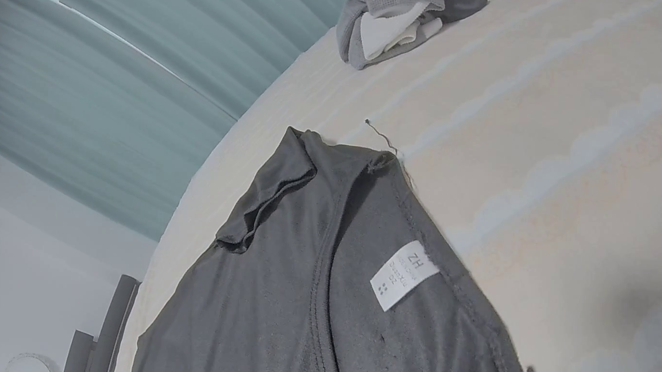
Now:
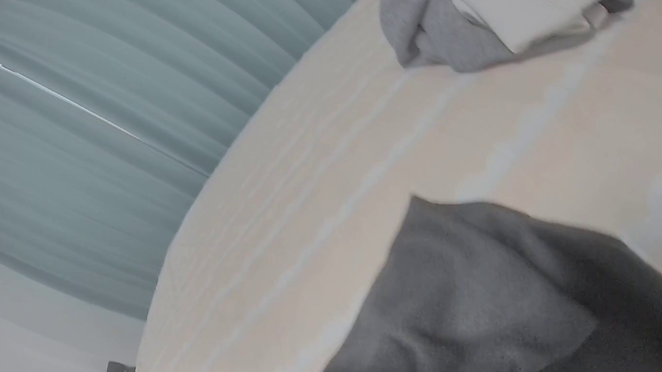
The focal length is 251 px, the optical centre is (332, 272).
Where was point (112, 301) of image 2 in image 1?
[134, 221]
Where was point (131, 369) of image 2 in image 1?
[138, 284]
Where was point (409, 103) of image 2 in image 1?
[330, 86]
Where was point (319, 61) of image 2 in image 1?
[331, 41]
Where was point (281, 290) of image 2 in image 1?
[246, 181]
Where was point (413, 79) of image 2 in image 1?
[341, 71]
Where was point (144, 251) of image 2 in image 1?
[171, 179]
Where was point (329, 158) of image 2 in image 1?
[291, 115]
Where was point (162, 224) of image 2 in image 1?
[190, 157]
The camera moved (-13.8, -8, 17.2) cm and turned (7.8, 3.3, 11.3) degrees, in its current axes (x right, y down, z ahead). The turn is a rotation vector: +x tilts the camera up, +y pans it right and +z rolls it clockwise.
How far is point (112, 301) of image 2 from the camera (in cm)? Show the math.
Same point in image 1: (134, 221)
Lens distortion: too large to triangulate
Depth by eye ~ 177.4 cm
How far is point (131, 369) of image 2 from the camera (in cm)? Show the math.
Same point in image 1: (138, 284)
Lens distortion: too large to triangulate
Depth by eye ~ 169.6 cm
